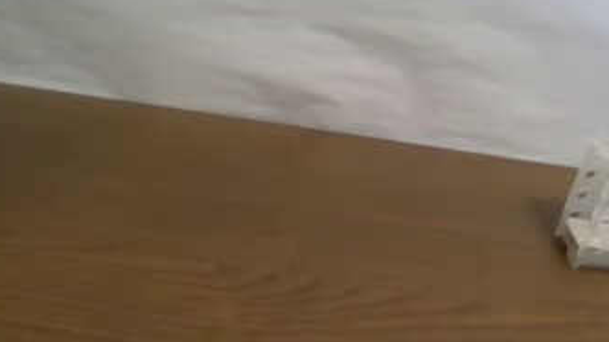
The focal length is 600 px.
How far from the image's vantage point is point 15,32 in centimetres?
61.4

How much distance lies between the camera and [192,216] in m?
0.46

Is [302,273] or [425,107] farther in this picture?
[425,107]

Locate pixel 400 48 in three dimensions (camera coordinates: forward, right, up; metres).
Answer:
(0.585, 0.094, 0.118)

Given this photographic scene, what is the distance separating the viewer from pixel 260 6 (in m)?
0.58

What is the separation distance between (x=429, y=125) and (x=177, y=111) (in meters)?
0.26

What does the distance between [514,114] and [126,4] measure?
399 millimetres

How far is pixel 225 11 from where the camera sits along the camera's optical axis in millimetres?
584

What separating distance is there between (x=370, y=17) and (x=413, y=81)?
0.08 m

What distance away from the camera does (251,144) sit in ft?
1.90

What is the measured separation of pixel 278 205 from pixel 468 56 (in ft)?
0.81

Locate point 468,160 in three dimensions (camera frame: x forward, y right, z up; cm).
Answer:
(60.5, 16.7, 1.0)

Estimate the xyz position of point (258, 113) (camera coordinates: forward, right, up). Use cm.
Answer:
(62.9, -4.7, 6.0)

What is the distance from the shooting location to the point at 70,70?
2.058 ft

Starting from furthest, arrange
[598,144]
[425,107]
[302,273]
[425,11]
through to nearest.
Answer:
[425,107] > [425,11] > [598,144] > [302,273]

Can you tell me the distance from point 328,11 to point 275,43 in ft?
0.20

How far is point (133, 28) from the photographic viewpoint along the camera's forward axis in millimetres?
601

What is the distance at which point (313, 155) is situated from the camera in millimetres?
573

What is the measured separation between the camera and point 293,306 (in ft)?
1.24

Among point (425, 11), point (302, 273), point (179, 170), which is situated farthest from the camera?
point (425, 11)

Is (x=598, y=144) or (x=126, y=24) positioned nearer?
(x=598, y=144)

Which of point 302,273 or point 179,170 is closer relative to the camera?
point 302,273

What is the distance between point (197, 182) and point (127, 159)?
7.3 cm
